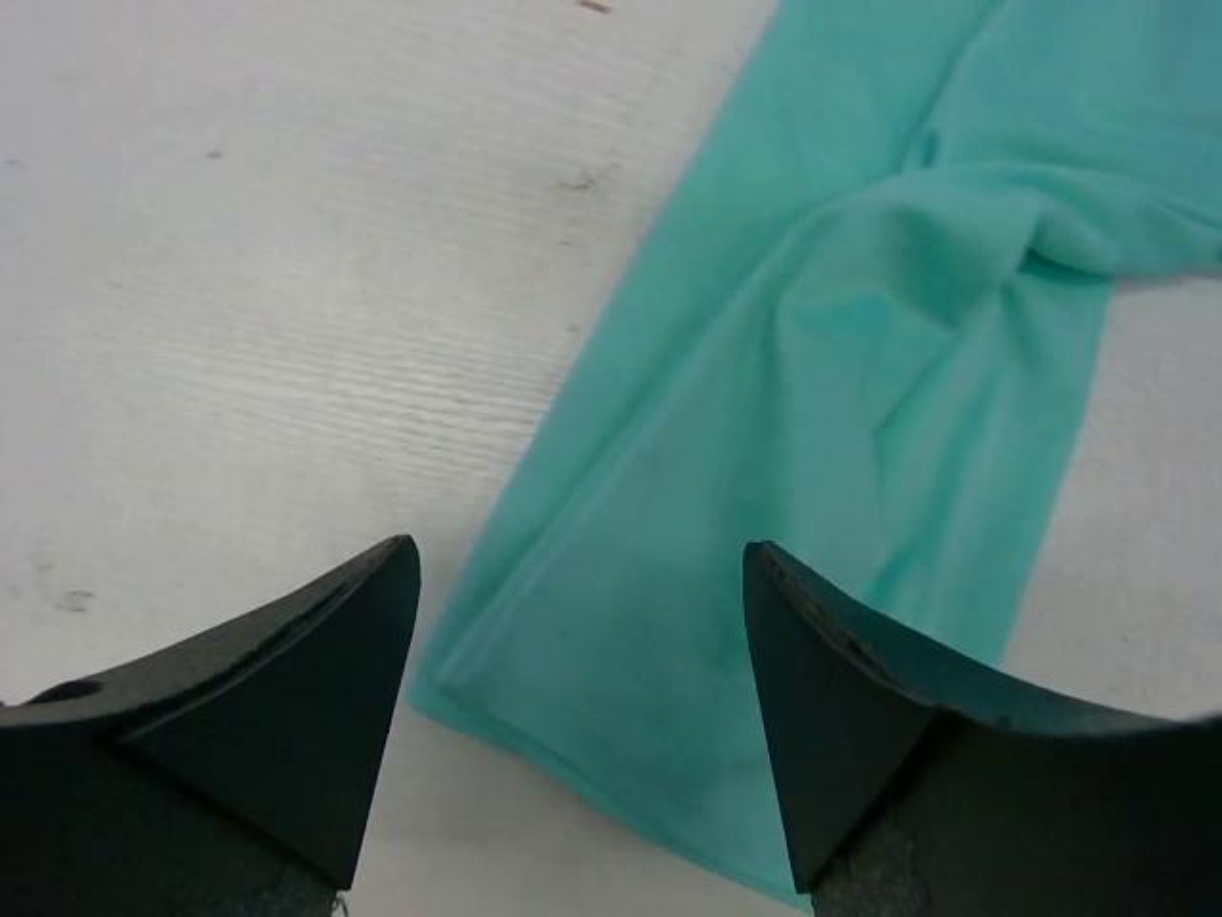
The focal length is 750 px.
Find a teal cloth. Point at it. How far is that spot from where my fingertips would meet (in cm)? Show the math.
Where the fingertips would meet: pixel (581, 553), depth ≈ 14.9 cm
Teal cloth: pixel (837, 362), depth ≈ 22.9 cm
Ahead = object depth - fingertip depth = 22.9 - 14.9 = 8.0 cm
Right of the fingertips ≈ 7.5 cm
Down from the fingertips ≈ -4.9 cm
Total distance = √(ahead² + right² + down²) = √(8.0² + 7.5² + (-4.9)²) = 12.0 cm
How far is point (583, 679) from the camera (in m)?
0.217
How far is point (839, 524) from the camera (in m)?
0.225
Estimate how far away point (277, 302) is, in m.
0.214
